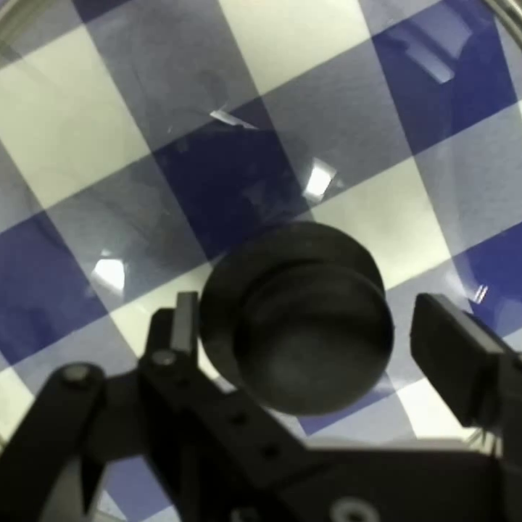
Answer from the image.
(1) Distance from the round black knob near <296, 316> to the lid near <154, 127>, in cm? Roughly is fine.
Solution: Straight line: 8cm.
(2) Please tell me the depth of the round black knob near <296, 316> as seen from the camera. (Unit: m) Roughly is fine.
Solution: Maybe 0.14m.
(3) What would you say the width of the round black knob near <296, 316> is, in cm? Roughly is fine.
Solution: The round black knob near <296, 316>: about 6cm.
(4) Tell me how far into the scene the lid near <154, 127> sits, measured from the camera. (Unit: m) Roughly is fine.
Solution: Roughly 0.18m from the viewpoint.
